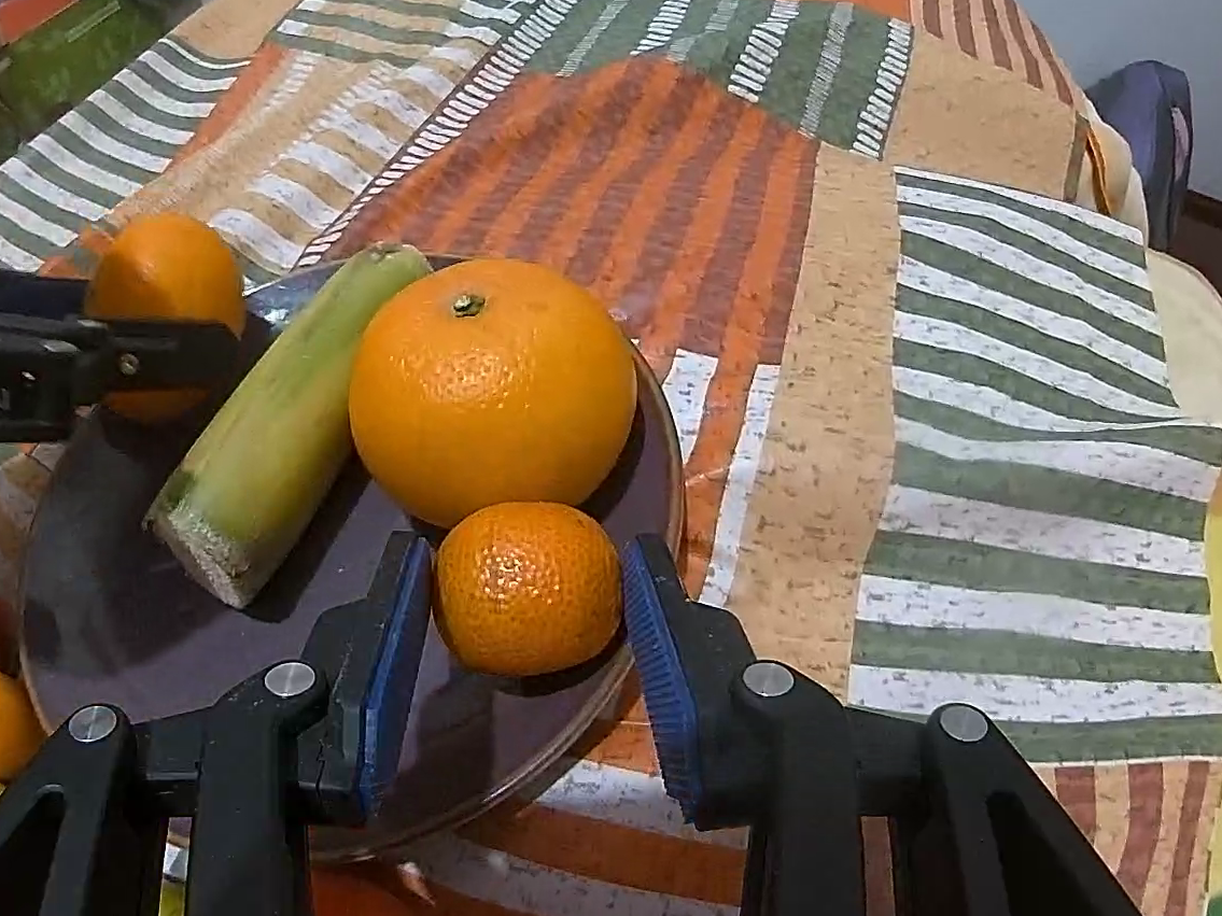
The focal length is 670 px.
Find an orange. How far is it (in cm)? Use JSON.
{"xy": [494, 377], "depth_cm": 13.2}
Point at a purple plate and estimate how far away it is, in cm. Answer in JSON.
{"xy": [111, 624], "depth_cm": 15.4}
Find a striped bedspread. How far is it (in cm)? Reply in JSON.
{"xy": [979, 464], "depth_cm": 14.0}
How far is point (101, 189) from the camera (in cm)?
33.1
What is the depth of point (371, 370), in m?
0.146
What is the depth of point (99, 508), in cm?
17.8
